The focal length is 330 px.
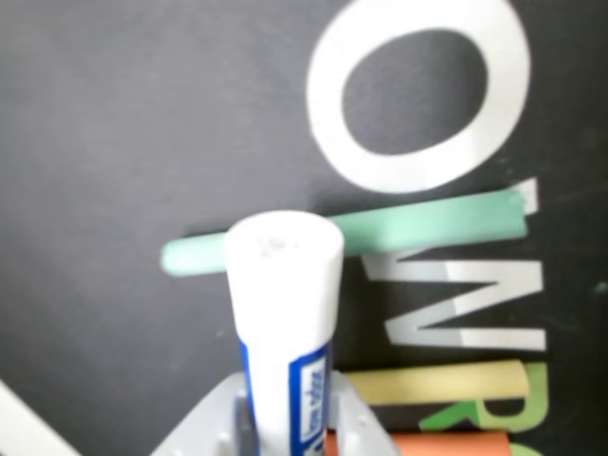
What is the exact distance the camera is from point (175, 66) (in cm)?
6.7

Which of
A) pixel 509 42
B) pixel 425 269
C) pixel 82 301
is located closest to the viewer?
pixel 509 42

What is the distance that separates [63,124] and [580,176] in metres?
0.11

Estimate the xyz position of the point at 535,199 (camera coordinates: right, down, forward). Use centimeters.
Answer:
(4.8, -0.7, 6.8)

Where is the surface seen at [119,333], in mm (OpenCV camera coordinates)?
(-63, 35, 115)

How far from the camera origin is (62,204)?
0.09 m

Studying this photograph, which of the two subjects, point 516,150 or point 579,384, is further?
point 579,384

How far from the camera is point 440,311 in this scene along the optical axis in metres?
0.09

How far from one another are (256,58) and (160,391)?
0.12m

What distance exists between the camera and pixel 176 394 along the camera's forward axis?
0.418 feet

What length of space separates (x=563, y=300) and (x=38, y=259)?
14.7 centimetres

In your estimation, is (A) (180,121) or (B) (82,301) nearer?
(A) (180,121)

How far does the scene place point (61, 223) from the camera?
9.4 cm

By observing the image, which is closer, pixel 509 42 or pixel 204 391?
pixel 509 42

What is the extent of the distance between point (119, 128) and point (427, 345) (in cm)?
9.7

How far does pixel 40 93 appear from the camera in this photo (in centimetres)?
7.5

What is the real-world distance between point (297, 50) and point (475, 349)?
87mm

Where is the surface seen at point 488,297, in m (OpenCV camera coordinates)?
(0.046, 0.016, 0.082)

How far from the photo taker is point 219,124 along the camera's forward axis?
0.07 m

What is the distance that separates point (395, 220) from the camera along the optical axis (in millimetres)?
68

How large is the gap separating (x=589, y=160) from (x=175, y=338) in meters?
0.12

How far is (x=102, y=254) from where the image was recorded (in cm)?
9.7

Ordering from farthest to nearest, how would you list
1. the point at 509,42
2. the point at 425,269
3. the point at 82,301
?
1. the point at 82,301
2. the point at 425,269
3. the point at 509,42
